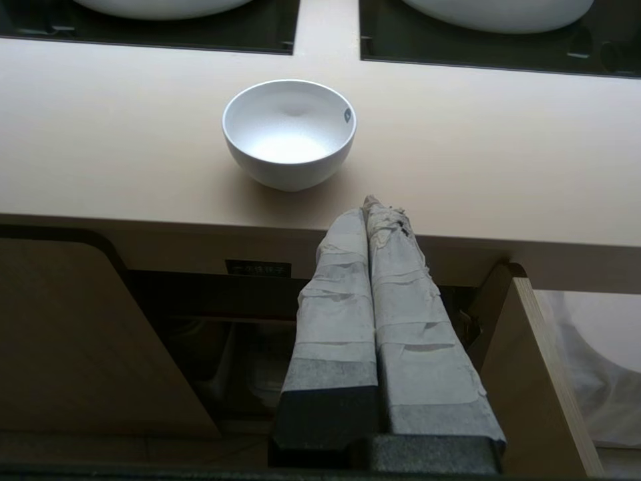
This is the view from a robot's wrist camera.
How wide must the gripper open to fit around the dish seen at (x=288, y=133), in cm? ~11.5 centimetres
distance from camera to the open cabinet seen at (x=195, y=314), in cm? ~82.4 centimetres
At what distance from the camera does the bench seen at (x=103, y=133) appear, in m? ~0.436 metres
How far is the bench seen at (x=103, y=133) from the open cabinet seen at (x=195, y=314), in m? ~0.462 metres
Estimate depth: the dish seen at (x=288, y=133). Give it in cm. ~42.3 centimetres
